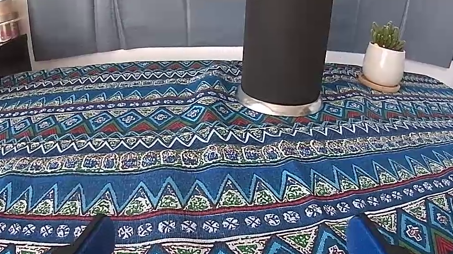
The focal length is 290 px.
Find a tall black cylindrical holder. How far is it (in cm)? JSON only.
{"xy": [288, 11], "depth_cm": 29.0}
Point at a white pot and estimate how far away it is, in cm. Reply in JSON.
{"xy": [382, 64], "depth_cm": 44.1}
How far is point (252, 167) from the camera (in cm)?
24.9
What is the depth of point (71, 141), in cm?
27.0
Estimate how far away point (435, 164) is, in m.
0.26
